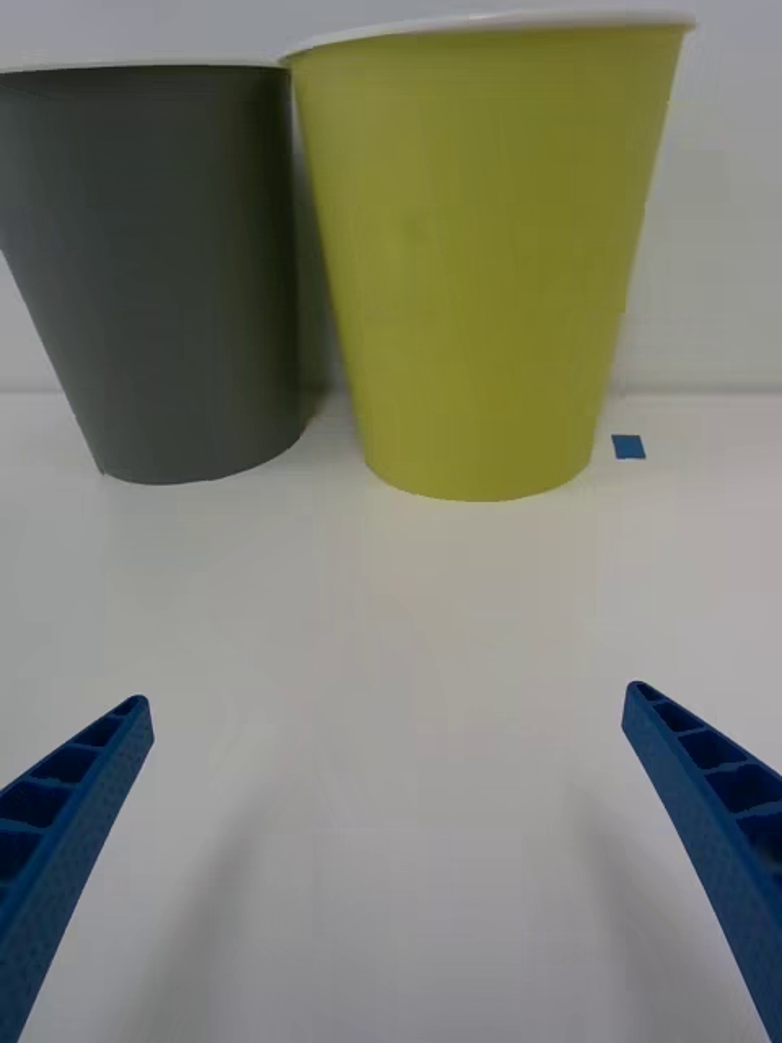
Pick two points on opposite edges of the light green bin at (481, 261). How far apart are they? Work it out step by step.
Actual size ≈ 22.7 cm
Opposite edges: (488, 26), (494, 500)
Size in pixels = sqrt((494 - 488)^2 + (500 - 26)^2) = 474 px
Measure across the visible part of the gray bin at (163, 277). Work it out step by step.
Actual size ≈ 22.8 cm
Opposite edges: (140, 67), (190, 483)
Size in pixels = sqrt((190 - 140)^2 + (483 - 67)^2) = 419 px
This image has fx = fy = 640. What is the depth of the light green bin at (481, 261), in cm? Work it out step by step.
Distance from the camera = focal length * actual size / size in pixels = 640 * 22.7 / 474 = 30.6 cm
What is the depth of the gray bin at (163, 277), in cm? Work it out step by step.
Distance from the camera = focal length * actual size / size in pixels = 640 * 22.8 / 419 = 34.8 cm
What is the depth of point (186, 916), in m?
0.19
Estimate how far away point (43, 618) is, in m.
0.31
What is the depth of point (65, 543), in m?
0.37
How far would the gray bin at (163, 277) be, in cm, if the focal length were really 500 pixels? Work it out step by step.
Distance from the camera = focal length * actual size / size in pixels = 500 * 22.8 / 419 = 27.2 cm
